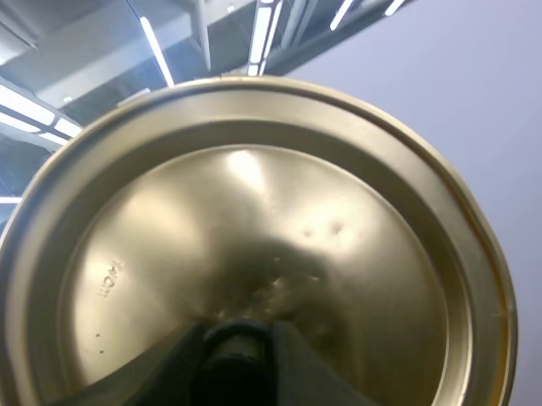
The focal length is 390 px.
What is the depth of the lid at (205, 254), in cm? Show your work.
Real size ≈ 18.4 cm
Edges: (7, 229), (513, 294)
Size in pixels = sqrt((513 - 7)^2 + (294 - 229)^2) = 510 px
Depth = focal length * real size / size in pixels = 390 * 18.4 / 510 = 14.1 cm
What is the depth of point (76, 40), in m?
2.878
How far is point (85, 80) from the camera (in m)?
2.818
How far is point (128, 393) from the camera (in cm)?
7.7
